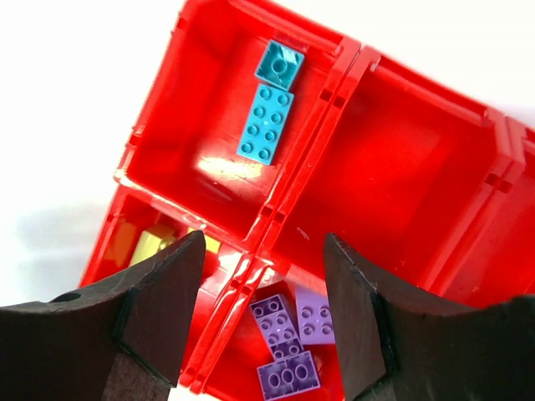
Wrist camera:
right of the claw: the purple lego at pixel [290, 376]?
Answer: yes
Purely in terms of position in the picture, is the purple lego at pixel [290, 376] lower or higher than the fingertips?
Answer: lower
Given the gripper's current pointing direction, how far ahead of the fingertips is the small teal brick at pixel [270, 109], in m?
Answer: 0.157
